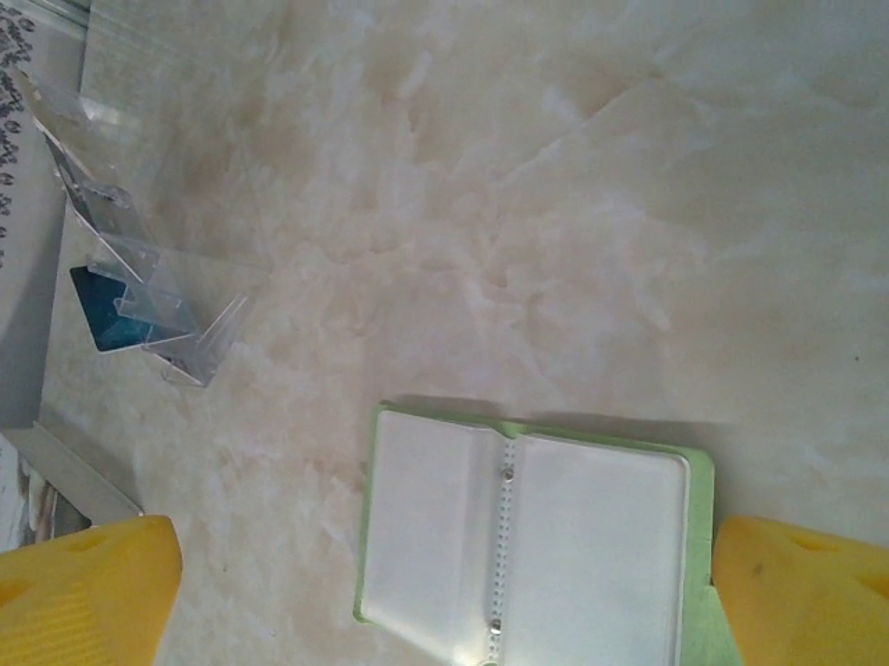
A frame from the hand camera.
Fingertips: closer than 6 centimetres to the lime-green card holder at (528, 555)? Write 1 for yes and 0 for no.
0
